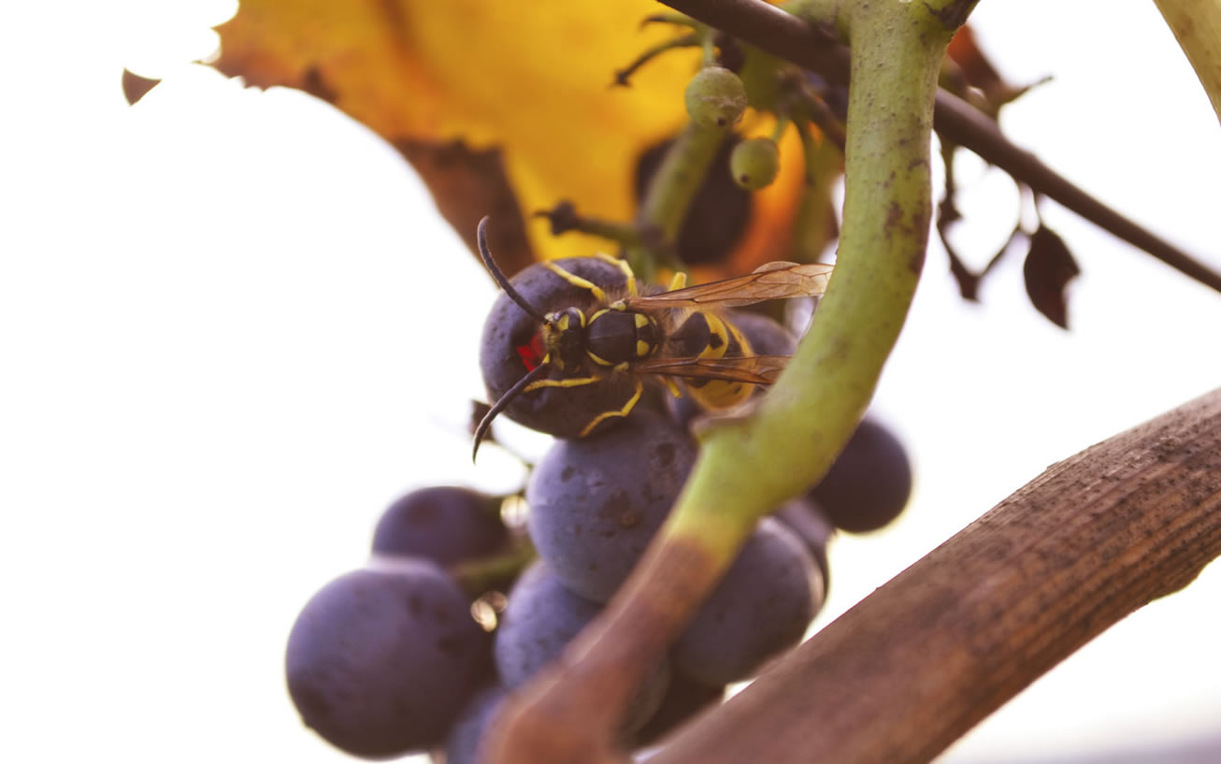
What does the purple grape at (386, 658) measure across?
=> about 1.3 centimetres
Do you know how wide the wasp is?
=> about 0.9 centimetres
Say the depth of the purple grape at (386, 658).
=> about 9.5 centimetres
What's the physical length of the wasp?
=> about 1.8 centimetres
